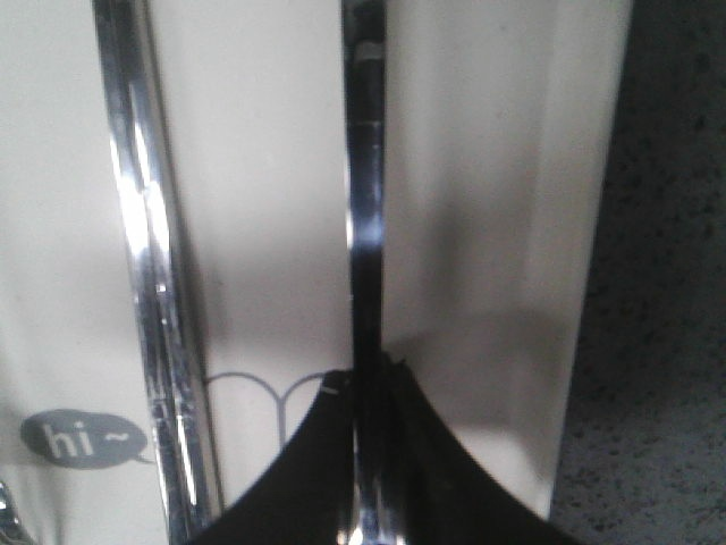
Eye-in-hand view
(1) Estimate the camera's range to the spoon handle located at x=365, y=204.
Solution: 102 mm.
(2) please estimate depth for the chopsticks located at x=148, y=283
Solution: 125 mm.
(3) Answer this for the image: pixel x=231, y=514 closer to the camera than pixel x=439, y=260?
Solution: Yes.
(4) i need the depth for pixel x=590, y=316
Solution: 124 mm.
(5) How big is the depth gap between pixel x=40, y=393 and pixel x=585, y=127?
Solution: 28 mm.
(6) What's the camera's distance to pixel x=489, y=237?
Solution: 118 mm.
